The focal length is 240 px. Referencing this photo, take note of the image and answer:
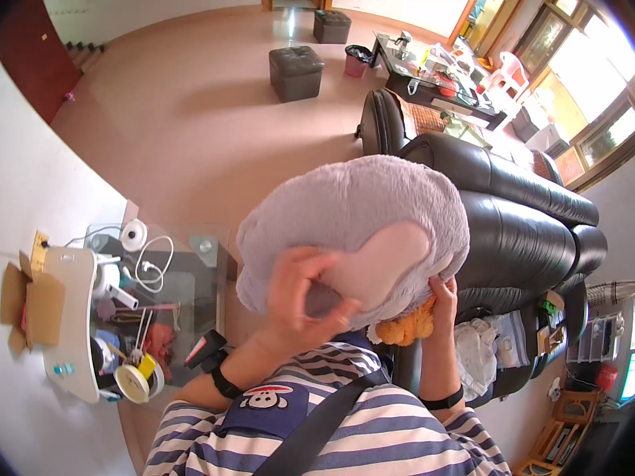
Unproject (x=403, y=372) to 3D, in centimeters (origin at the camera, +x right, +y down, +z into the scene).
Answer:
(32.3, 49.2, 76.0)

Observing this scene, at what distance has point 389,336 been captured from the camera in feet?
1.095

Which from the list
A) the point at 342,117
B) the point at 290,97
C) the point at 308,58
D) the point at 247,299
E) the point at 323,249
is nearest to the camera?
the point at 323,249

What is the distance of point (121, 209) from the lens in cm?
109.9

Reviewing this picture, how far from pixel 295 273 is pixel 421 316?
227 millimetres

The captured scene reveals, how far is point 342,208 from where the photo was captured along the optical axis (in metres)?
0.256

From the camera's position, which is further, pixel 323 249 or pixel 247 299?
pixel 247 299

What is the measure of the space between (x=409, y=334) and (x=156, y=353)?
0.973 metres

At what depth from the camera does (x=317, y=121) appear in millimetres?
1794

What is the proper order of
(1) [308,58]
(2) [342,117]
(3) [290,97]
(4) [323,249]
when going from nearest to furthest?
(4) [323,249]
(1) [308,58]
(3) [290,97]
(2) [342,117]

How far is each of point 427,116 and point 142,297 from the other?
1916 mm

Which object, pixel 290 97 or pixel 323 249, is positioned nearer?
pixel 323 249

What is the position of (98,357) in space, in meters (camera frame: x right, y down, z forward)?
(-0.781, 0.438, 0.525)

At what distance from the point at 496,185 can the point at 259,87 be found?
1862 mm

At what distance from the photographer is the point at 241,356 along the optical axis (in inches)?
10.94

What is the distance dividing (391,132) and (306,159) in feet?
2.466

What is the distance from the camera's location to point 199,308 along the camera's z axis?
76.60 inches

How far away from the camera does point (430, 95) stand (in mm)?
1781

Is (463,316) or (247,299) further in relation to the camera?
(463,316)

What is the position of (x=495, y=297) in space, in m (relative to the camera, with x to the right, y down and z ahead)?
(0.851, 0.282, 0.904)

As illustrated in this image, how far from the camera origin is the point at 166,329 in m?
0.874

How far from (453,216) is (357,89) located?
2167 mm

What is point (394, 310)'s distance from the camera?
309 millimetres
